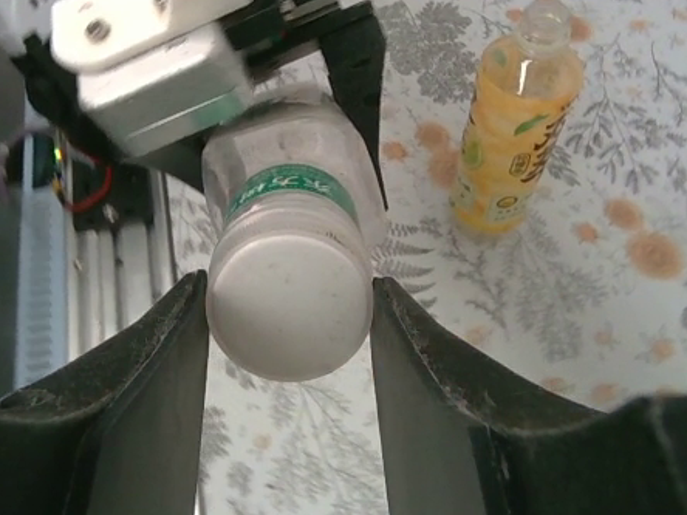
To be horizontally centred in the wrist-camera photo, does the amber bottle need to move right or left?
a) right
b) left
b

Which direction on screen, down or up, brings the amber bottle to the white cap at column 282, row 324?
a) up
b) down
b

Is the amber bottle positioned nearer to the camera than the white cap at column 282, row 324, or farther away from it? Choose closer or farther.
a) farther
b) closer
a

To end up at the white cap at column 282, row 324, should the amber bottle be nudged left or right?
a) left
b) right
a

